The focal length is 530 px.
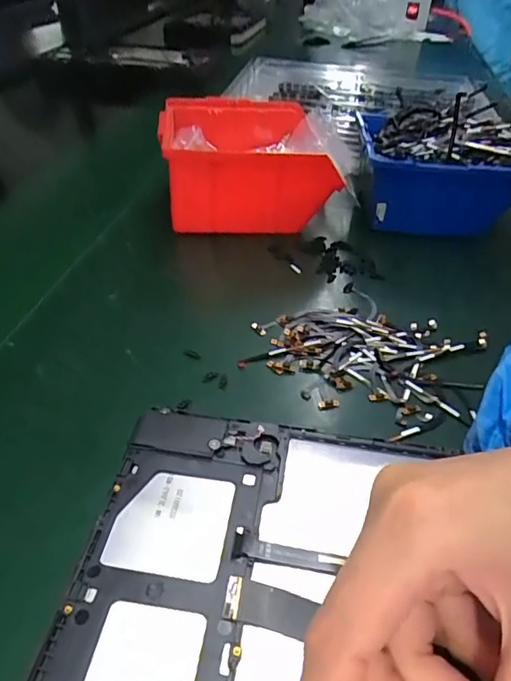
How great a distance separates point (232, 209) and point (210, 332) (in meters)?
0.120

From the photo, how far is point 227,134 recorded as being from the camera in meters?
0.468

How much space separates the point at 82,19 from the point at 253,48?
757 millimetres

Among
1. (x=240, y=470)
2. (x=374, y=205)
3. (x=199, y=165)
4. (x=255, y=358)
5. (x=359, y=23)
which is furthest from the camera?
(x=359, y=23)

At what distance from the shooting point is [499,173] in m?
0.376

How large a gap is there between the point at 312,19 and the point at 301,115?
68.2cm

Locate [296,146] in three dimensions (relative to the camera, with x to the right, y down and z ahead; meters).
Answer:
(0.036, -0.173, 0.468)

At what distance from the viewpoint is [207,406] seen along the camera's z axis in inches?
10.63

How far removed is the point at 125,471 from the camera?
216 millimetres

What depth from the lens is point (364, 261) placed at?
0.386 m

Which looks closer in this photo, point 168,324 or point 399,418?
point 399,418

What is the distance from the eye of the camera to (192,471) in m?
0.219

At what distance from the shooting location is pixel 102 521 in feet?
0.652

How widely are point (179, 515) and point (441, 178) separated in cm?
29.7

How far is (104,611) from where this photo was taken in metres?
0.174

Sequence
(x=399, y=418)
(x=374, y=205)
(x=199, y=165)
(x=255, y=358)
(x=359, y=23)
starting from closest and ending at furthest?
(x=399, y=418)
(x=255, y=358)
(x=199, y=165)
(x=374, y=205)
(x=359, y=23)

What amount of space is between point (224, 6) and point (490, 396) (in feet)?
3.451

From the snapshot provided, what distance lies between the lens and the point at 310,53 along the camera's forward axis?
0.895 m

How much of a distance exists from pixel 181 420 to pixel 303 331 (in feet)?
0.362

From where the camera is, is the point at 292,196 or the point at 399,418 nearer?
the point at 399,418

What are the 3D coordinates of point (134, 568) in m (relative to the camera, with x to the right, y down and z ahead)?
(-0.043, 0.080, 0.185)

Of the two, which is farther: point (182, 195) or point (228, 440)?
point (182, 195)

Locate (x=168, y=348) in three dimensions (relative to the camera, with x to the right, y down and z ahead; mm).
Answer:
(-50, 4, 301)
